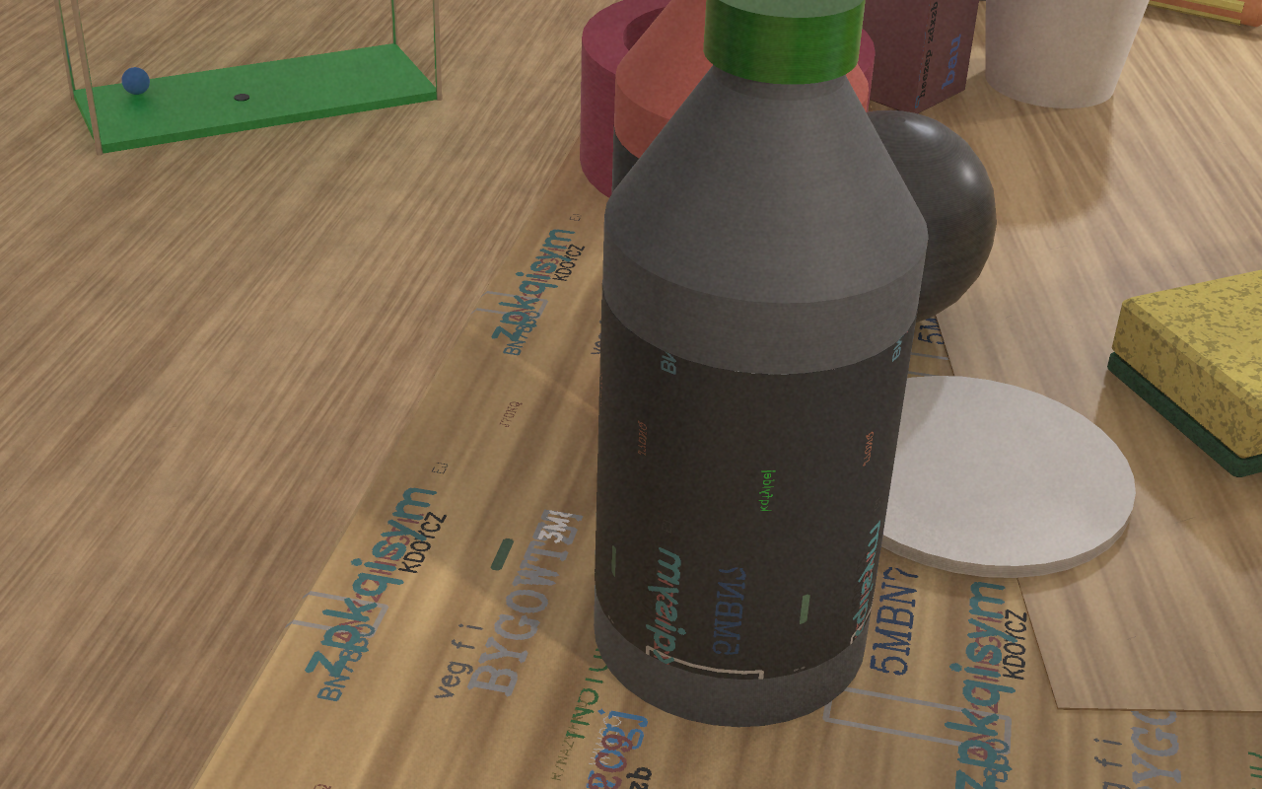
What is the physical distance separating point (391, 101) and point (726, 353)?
7.184 feet

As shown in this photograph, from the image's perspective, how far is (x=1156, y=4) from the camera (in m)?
0.75

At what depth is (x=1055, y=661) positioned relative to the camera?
15.42 inches

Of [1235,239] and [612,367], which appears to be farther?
[1235,239]

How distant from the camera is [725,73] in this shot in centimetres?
31.0

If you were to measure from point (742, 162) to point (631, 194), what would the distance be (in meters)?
0.03

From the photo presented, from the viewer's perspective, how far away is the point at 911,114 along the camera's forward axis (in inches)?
19.35

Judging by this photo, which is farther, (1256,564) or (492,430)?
(492,430)

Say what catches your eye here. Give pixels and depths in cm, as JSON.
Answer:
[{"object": "coaster", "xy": [1002, 481], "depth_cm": 44.4}]

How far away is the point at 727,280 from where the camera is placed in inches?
12.15

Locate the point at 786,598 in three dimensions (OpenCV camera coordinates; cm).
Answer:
(3.3, 4.4, 35.1)

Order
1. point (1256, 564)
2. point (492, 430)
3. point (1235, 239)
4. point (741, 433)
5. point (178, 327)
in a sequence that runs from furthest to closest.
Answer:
point (178, 327), point (1235, 239), point (492, 430), point (1256, 564), point (741, 433)

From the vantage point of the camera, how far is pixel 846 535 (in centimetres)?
34.8

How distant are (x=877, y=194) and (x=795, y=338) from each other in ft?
0.11

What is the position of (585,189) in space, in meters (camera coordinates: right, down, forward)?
(-0.017, -0.074, 0.589)

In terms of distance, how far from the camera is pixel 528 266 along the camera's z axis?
542 millimetres

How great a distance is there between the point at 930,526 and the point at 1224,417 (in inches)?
3.74

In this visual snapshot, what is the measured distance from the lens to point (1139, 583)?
0.42 m
